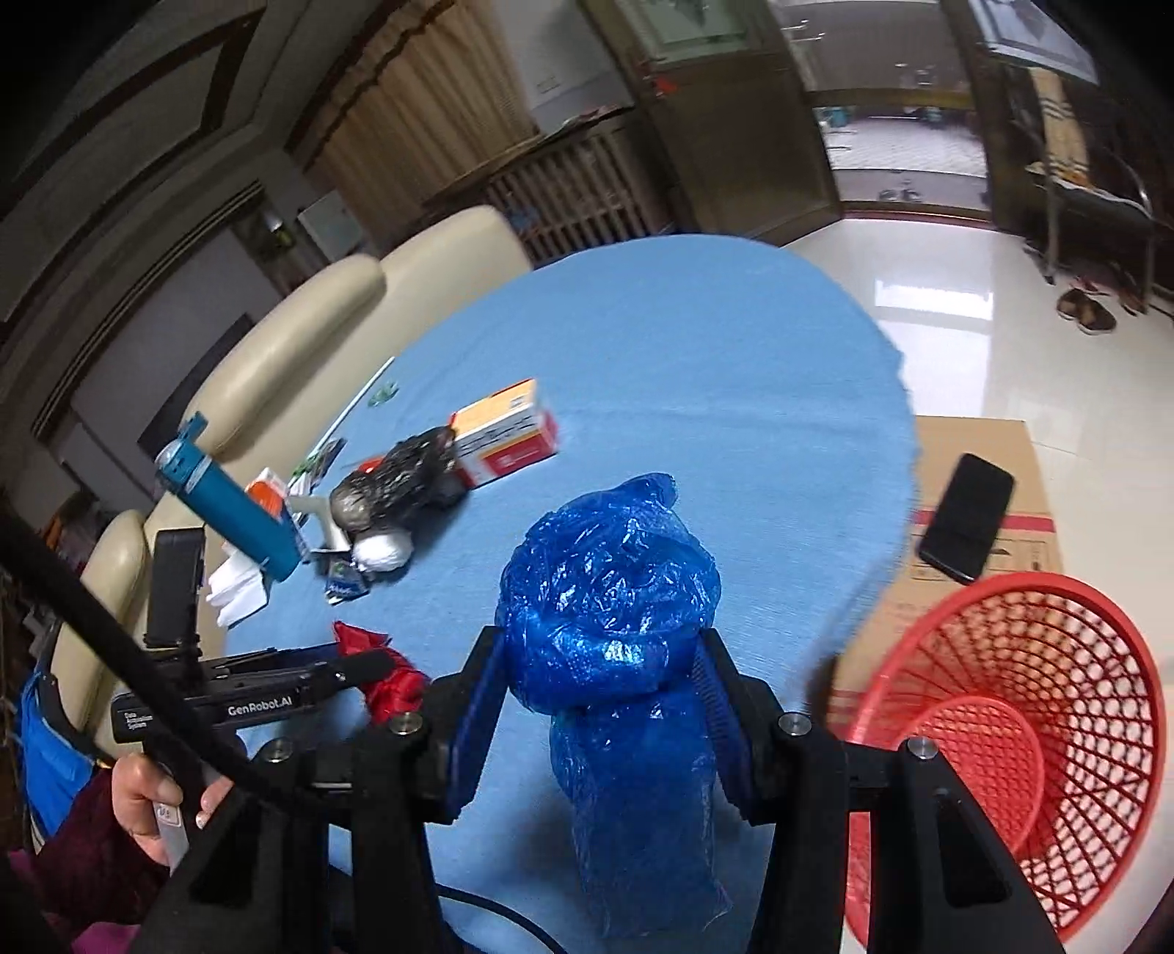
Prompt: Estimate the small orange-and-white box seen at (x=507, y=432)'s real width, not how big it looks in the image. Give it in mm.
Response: My estimate is 80 millimetres.

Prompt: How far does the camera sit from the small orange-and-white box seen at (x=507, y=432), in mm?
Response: I'd say 329 millimetres.

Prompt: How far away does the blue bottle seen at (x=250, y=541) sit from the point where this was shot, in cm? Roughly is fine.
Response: It's about 41 centimetres away.

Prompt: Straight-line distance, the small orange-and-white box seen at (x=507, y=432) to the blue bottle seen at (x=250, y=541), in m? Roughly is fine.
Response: About 0.35 metres apart.

